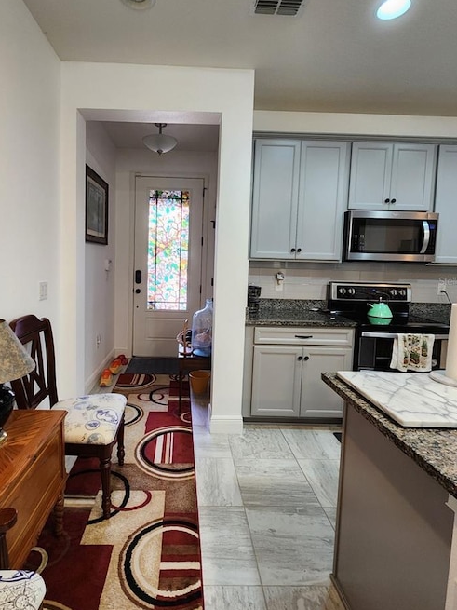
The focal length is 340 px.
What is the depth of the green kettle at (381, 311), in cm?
286.5
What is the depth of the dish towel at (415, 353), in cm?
136.6
